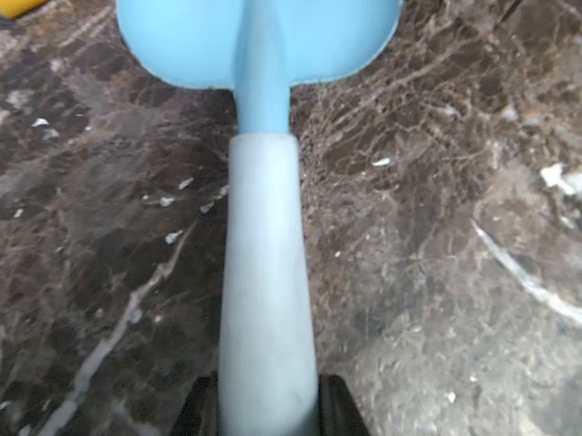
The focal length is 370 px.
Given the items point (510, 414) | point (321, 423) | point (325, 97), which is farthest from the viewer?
point (325, 97)

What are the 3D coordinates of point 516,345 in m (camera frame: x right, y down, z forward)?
(0.070, 0.037, 0.124)

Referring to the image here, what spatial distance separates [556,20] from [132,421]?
206 mm

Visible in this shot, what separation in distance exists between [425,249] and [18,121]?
16.6 cm

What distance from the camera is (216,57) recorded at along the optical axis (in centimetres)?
9.8

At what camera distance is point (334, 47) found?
0.10 meters

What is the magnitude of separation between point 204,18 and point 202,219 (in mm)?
64

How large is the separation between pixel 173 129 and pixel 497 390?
0.14 meters

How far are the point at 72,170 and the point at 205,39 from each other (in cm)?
8.0

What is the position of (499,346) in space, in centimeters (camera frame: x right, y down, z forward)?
(6.5, 3.7, 12.4)

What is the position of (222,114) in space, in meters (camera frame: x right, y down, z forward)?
(-0.027, -0.039, 0.141)

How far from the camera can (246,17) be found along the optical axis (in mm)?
98

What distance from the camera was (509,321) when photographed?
125 mm

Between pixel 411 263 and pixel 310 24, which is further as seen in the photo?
pixel 411 263

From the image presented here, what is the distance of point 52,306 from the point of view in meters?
0.13

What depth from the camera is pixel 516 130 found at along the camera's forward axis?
0.14 meters

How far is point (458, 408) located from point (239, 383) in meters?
0.08

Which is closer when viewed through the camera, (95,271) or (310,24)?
(310,24)

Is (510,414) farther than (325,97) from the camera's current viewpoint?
No

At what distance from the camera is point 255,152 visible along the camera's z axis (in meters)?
0.09

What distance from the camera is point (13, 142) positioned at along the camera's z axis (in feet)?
0.46

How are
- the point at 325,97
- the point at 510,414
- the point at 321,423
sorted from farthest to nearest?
the point at 325,97
the point at 510,414
the point at 321,423

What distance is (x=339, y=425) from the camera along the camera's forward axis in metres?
0.08
